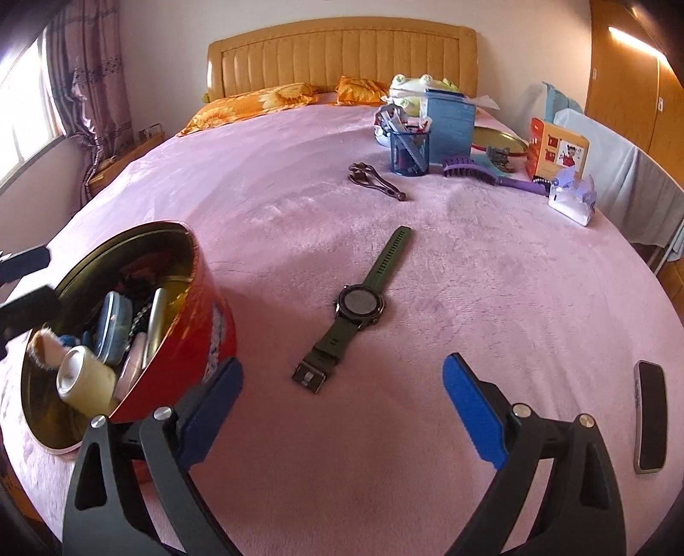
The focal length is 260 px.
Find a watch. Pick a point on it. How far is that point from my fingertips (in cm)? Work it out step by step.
Where the fingertips would meet: at (347, 357), depth: about 12.9 cm
Watch: at (359, 303), depth: about 25.3 cm
Forward = object depth - fingertip depth = 25.3 - 12.9 = 12.4 cm
Right of the fingertips: about 1.3 cm
Down from the fingertips: about -1.8 cm
Straight-line distance = sqrt(forward^2 + right^2 + down^2) = sqrt(12.4^2 + 1.3^2 + (-1.8)^2) = 12.6 cm
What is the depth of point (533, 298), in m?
0.253
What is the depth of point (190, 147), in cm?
81.9
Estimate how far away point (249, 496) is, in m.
0.128
